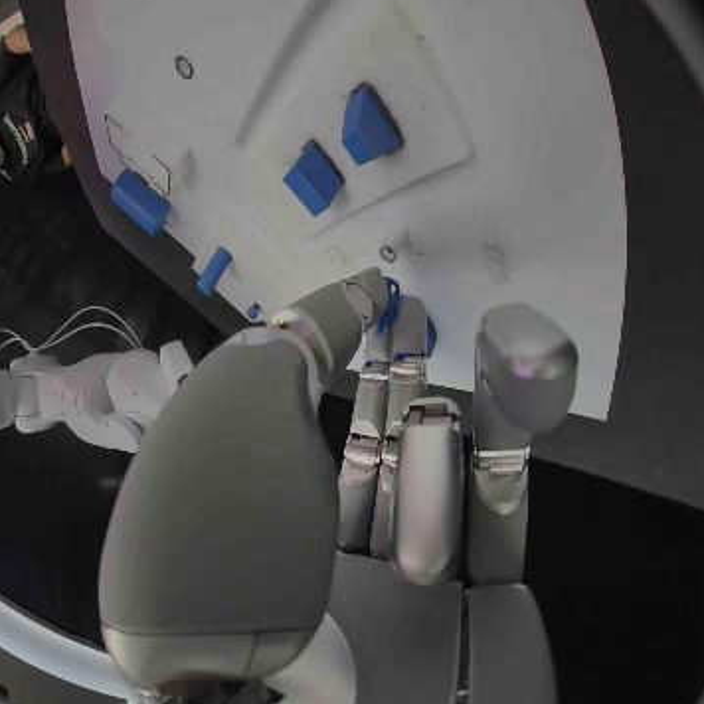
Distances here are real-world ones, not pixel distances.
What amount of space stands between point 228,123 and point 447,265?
12.8 cm

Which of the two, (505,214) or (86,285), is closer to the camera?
(505,214)

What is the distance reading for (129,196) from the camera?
19.0cm

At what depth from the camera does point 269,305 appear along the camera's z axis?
273mm

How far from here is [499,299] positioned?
13.1cm

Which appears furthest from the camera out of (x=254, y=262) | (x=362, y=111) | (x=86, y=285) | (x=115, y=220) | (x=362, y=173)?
(x=86, y=285)

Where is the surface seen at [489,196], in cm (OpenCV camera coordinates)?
(5.6, -5.1, 9.7)

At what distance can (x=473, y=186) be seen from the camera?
0.098 metres

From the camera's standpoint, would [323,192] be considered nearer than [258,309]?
Yes

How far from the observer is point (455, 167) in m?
0.095

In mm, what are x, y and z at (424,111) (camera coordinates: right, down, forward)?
(26, -66, 79)

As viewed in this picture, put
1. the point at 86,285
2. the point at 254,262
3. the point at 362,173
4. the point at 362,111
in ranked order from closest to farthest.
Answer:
the point at 362,111 → the point at 362,173 → the point at 254,262 → the point at 86,285

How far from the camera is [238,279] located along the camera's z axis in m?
0.256

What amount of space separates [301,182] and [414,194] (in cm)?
4.9

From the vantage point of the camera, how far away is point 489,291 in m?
0.132

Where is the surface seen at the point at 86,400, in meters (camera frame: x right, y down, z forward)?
(-0.353, 0.040, 0.244)

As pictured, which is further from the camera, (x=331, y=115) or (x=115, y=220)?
(x=115, y=220)

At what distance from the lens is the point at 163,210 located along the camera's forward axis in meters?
0.212

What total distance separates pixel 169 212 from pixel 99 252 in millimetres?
961

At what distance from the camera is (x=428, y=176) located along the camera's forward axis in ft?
0.343

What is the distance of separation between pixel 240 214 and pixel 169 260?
290 millimetres

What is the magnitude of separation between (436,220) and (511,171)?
0.040 meters

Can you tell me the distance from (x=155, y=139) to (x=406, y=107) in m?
0.167
